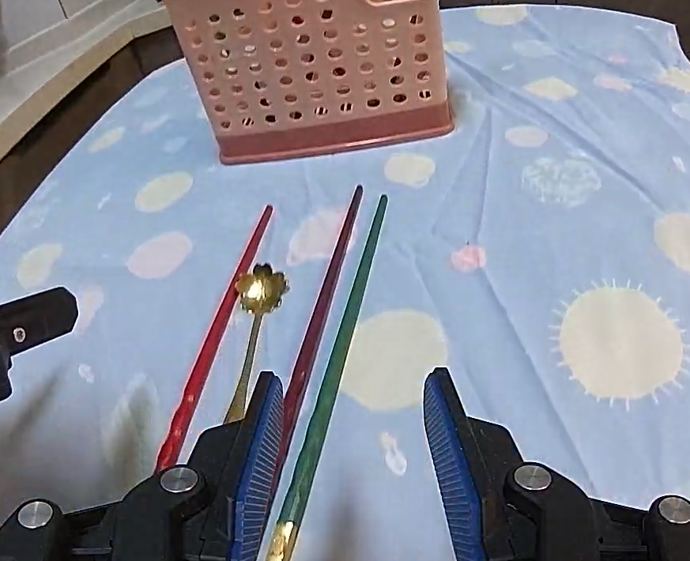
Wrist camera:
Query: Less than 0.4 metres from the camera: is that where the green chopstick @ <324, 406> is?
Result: yes
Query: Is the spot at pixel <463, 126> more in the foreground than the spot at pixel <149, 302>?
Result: no
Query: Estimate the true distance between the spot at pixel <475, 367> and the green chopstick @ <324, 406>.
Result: 0.068 metres
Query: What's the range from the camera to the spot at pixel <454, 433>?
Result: 0.096 metres
